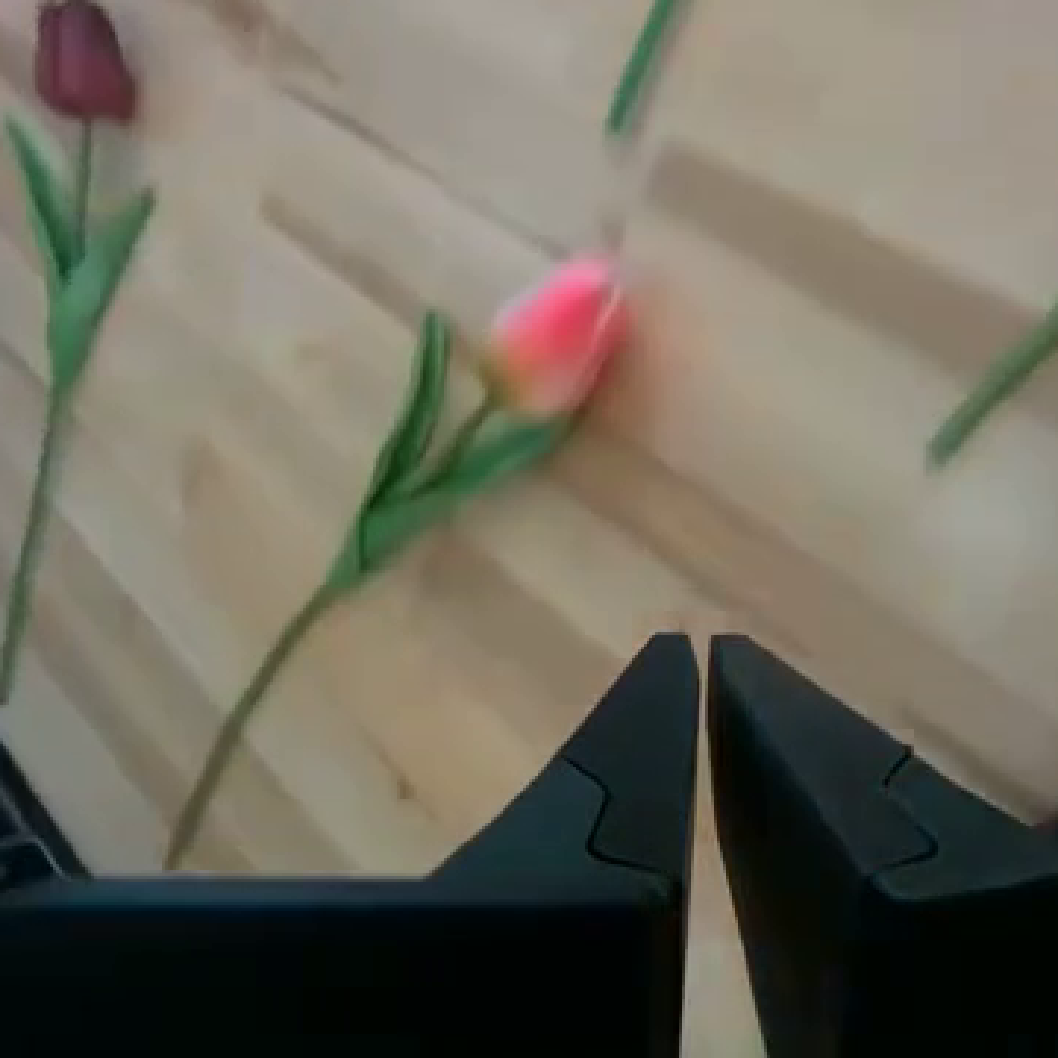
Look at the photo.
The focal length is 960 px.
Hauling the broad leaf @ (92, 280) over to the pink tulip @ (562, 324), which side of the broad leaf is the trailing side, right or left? Left.
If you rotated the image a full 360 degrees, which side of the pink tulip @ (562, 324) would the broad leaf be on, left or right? Left.
